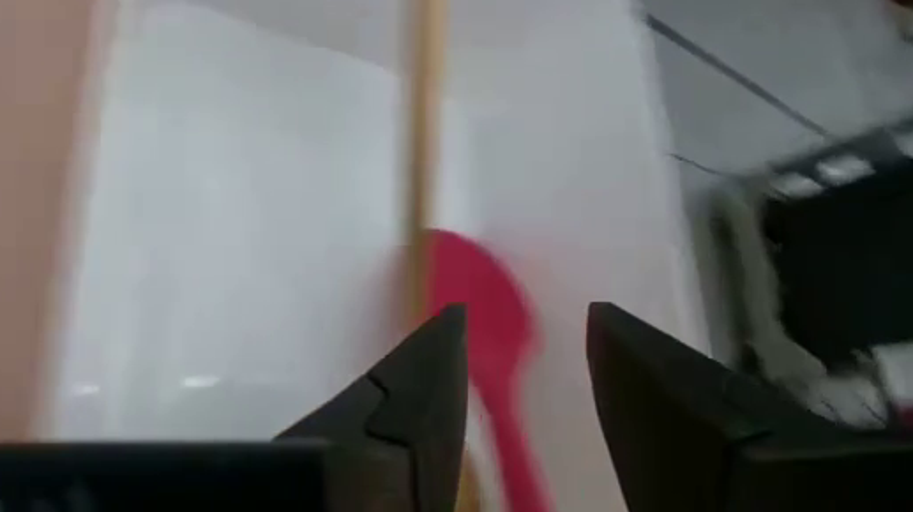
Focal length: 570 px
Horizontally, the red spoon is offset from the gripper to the left.
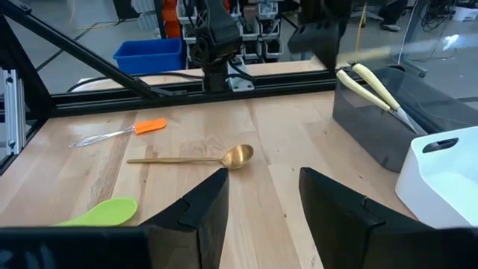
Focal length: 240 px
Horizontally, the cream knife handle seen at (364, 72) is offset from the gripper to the right.
